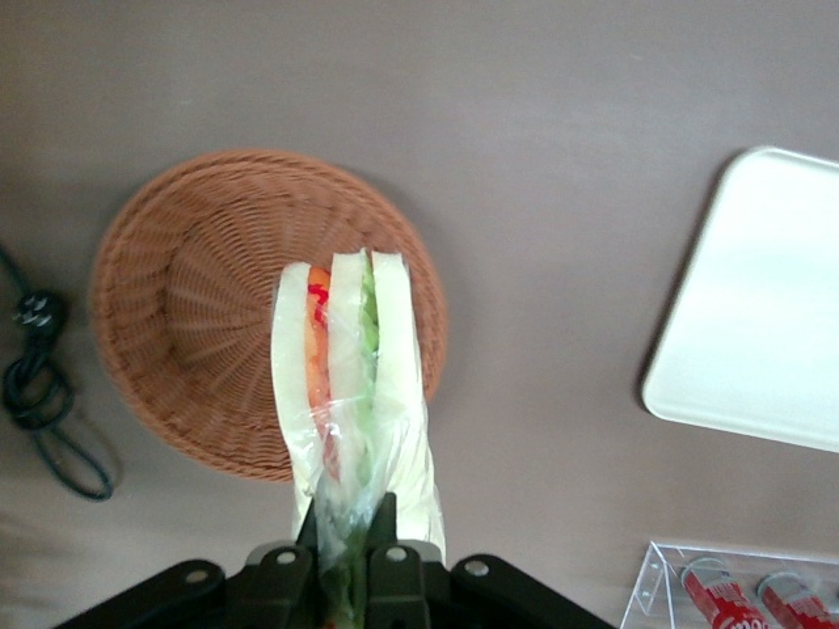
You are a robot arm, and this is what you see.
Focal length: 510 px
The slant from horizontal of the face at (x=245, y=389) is 4 degrees.
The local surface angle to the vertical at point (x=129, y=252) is 30 degrees.
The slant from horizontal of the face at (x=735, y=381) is 1 degree.
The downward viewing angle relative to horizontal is 73 degrees.
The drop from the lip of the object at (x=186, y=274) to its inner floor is 0.045 metres.
